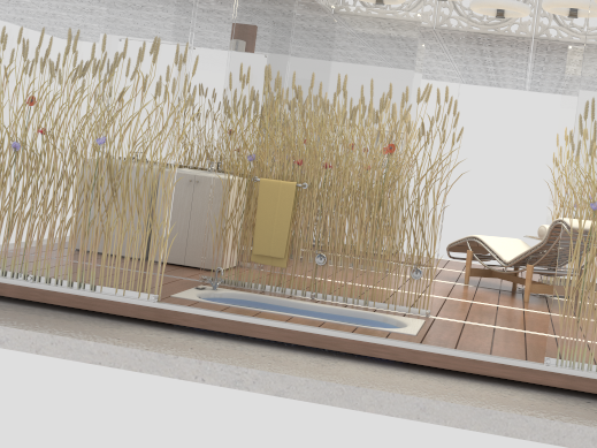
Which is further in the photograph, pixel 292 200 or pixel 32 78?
pixel 292 200

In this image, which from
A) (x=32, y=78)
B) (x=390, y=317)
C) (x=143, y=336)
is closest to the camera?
(x=143, y=336)

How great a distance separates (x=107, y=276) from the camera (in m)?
6.80

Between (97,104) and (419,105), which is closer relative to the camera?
(97,104)

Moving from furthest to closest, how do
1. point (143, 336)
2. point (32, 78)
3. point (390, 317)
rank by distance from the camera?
1. point (390, 317)
2. point (32, 78)
3. point (143, 336)

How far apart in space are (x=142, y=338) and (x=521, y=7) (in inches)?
274

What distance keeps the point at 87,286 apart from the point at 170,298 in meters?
0.56

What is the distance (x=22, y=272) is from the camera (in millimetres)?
6926

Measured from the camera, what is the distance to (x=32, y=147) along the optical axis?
688cm

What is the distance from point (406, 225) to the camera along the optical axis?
25.0ft

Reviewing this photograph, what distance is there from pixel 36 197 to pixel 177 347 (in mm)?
1514

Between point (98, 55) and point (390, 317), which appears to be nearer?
point (98, 55)

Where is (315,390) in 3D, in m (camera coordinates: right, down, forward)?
(0.10, 0.94, 5.85)

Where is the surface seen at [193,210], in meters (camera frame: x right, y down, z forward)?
(-0.89, -0.12, 8.68)

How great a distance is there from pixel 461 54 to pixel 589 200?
72.1 inches

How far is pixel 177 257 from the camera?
873 centimetres

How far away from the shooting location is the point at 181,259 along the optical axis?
28.6 ft

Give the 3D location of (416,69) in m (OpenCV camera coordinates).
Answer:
(0.89, -1.15, 7.55)

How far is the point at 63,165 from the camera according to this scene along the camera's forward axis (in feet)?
22.4

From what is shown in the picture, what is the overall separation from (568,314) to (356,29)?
9.05 feet

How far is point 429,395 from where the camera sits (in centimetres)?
580

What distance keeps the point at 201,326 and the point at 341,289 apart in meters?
1.42

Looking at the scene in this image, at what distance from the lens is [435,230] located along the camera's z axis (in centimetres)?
758
